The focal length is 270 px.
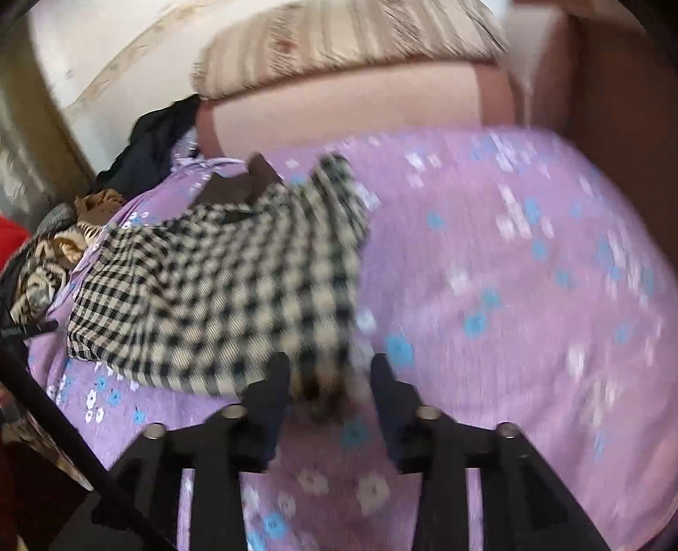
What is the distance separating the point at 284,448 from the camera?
6.83 inches

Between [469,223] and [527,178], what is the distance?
0.177 metres

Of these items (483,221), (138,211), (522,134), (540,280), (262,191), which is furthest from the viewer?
(138,211)

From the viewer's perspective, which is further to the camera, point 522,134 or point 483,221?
point 522,134

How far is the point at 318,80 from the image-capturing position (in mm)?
495

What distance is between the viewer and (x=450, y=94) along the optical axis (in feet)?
1.533

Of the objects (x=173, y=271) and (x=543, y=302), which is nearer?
(x=543, y=302)

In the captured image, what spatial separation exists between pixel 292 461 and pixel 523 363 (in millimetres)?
196

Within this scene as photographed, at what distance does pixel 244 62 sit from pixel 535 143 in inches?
26.66

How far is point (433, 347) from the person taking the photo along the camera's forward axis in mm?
210

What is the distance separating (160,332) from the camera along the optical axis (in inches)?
8.94

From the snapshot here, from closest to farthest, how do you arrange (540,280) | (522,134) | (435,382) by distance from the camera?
(435,382), (540,280), (522,134)

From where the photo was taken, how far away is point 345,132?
0.560m

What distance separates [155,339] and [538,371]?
1.145 ft

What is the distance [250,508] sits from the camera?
139 millimetres

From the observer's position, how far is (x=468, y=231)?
28.8 cm

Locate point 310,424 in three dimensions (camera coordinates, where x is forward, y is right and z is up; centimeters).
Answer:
(18.5, -2.1, -11.3)

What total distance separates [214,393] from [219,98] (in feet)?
2.231

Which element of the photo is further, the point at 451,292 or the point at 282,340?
the point at 451,292

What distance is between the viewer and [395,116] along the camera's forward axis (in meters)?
0.521

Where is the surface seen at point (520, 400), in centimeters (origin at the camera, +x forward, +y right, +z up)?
(15.7, 13.8, -9.1)

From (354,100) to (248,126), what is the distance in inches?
10.39

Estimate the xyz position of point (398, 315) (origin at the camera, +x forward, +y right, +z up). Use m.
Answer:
(0.239, 0.053, -0.036)
